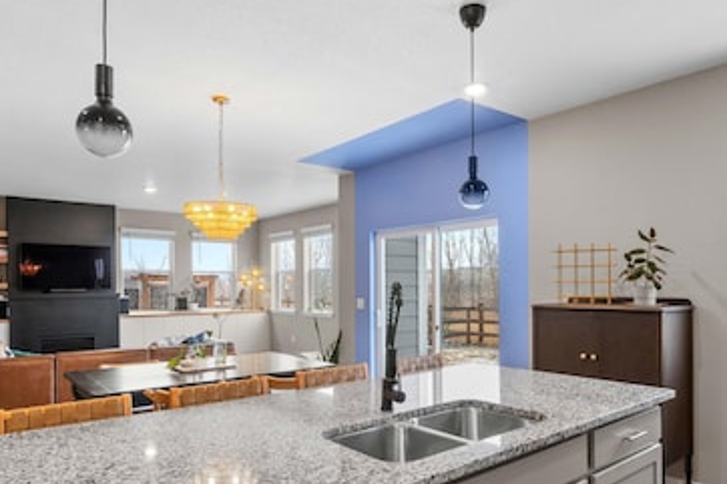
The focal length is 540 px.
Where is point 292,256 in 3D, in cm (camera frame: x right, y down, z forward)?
(-121, 28, 934)

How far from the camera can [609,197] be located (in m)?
3.81

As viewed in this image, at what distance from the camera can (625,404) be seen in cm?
193

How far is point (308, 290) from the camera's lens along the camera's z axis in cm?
882

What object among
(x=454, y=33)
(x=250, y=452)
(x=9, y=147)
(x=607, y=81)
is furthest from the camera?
(x=9, y=147)

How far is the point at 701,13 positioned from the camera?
106 inches

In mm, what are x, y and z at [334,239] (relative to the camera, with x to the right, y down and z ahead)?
(-435, 0, 8404)

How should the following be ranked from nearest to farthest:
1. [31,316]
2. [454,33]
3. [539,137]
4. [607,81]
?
[454,33] < [607,81] < [539,137] < [31,316]

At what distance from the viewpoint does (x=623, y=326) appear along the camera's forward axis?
10.4 feet

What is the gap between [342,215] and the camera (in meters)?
6.45

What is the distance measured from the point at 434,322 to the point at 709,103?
297cm

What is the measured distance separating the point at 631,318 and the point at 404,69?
2041 mm

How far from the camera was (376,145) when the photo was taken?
16.9 ft

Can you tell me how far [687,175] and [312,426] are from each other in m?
2.96

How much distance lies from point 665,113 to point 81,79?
3.76 meters

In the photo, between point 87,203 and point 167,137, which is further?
point 87,203

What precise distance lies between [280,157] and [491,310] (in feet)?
8.55

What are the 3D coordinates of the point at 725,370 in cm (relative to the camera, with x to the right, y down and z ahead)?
(218, 78, 311)

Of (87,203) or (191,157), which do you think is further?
(87,203)

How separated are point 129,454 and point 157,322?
775cm

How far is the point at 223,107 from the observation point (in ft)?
13.5

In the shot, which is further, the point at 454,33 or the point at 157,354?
the point at 157,354

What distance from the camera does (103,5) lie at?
265cm
